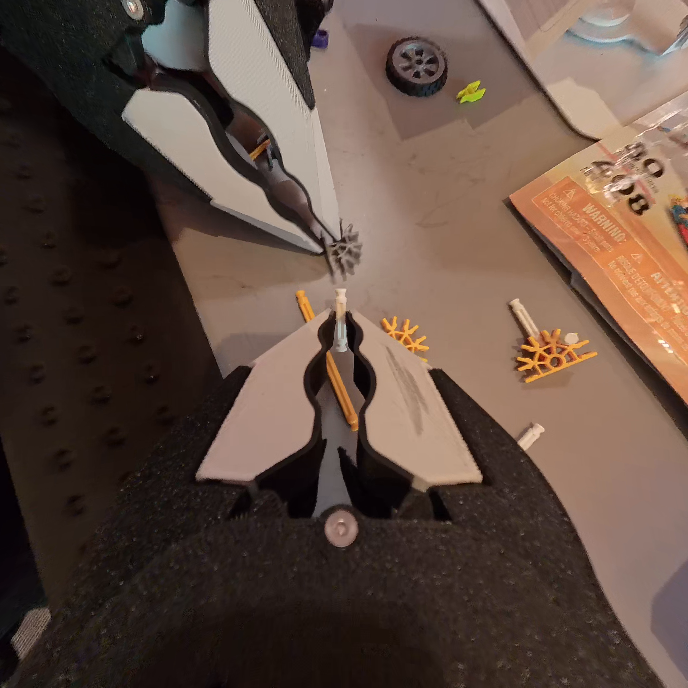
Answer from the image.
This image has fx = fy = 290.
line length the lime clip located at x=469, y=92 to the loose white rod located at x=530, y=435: 0.240 m
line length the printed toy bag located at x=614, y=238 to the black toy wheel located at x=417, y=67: 0.180 m
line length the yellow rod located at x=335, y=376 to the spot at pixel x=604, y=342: 0.175 m
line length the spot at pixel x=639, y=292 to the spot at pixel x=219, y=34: 0.248 m
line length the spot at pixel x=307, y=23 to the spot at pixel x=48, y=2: 0.180 m
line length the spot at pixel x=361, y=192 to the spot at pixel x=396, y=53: 0.112 m
